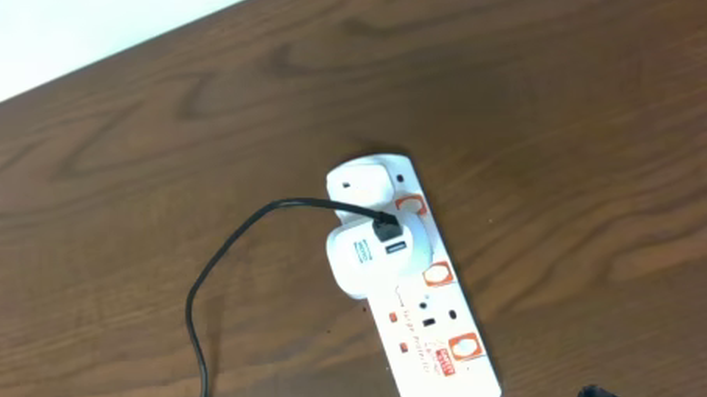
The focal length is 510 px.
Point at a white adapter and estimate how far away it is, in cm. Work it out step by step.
Pixel: (394, 273)
Endpoints: (390, 366), (477, 331)
Size in the image = √((477 - 390)² + (366 - 331)²) = 94 px
True size ≈ 6.5 cm
Depth = focal length × true size / size in the image = 510 × 6.5 / 94 = 35.3 cm
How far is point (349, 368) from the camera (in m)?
0.382
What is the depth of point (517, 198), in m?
0.382
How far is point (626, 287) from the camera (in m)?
0.350
